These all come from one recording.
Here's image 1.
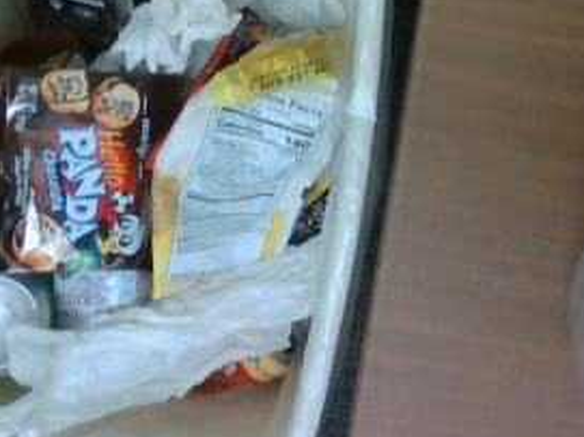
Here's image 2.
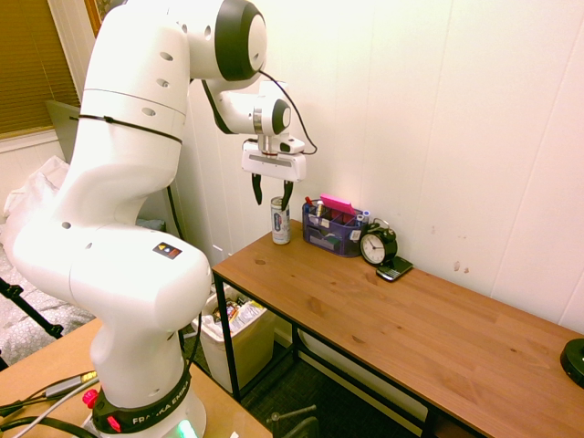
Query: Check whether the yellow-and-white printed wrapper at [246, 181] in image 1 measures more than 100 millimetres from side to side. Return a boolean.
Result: false
